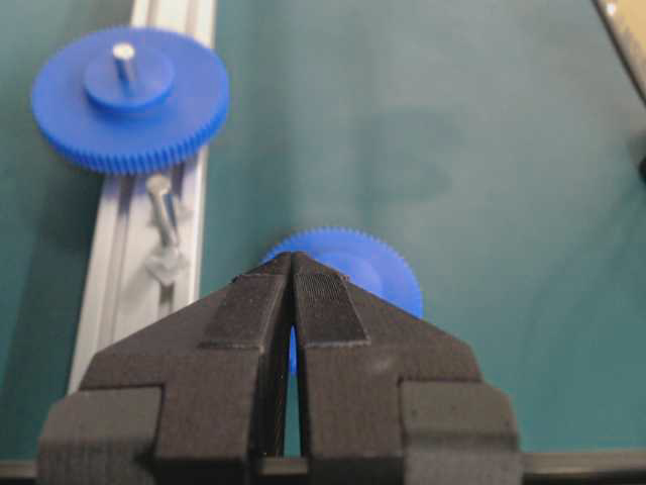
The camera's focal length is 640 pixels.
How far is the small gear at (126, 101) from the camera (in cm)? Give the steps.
Actual span ≈ 12.7 cm
Endpoints: (31, 101), (228, 101)
Apparent span = 228 - 31 = 197 px
Distance from the camera = focal length · actual span / apparent span = 640 · 12.7 / 197 = 41.3 cm
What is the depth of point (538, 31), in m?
0.564
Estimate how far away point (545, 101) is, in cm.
51.3
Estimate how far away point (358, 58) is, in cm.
52.9
